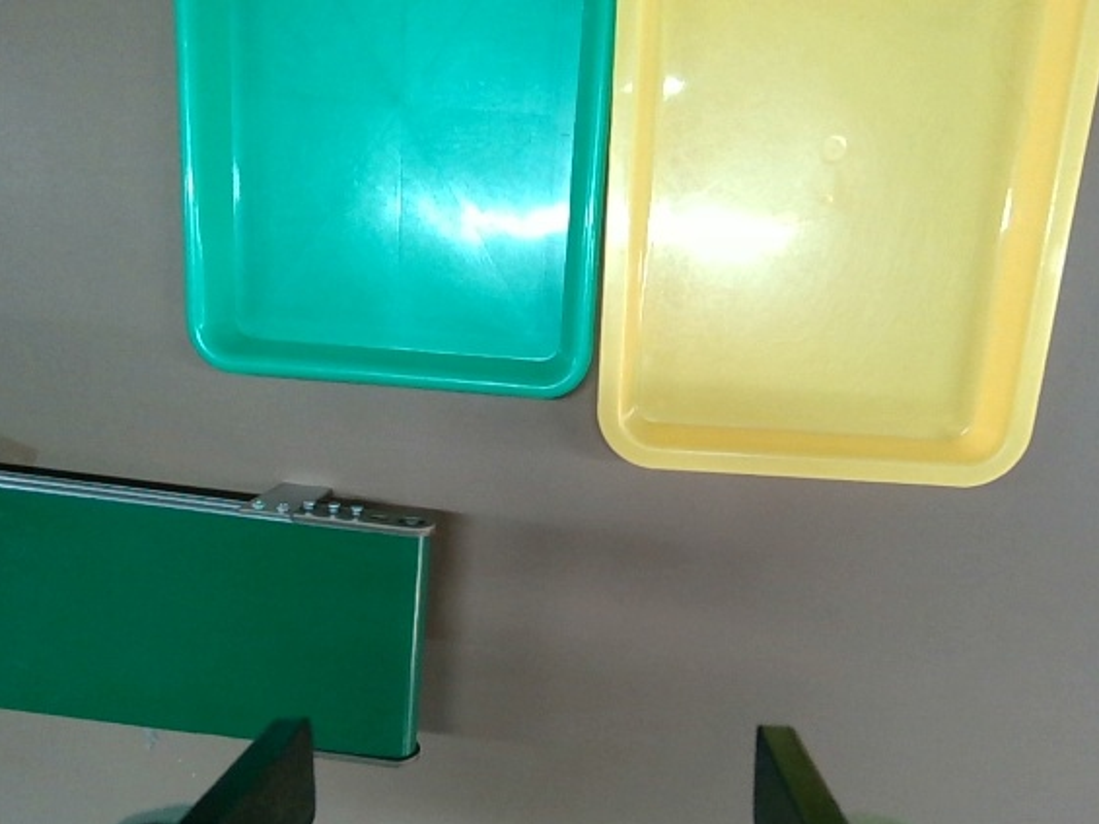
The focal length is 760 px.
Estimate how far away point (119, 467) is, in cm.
51.4
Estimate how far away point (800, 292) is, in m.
0.47
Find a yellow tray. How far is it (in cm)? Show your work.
Position in the image: (847, 173)
Edge pixels: (610, 218), (1065, 245)
Apparent span = √((1065 - 610)² + (245 - 218)²) = 456 px
Real span ≈ 26.3 cm
Depth = focal length · real span / apparent span = 760 · 26.3 / 456 = 43.8 cm
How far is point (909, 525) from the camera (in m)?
0.50
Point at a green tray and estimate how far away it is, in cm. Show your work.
Position in the image: (397, 156)
Edge pixels: (185, 198), (600, 198)
Apparent span = 600 - 185 = 415 px
Real span ≈ 24.9 cm
Depth = focal length · real span / apparent span = 760 · 24.9 / 415 = 45.6 cm
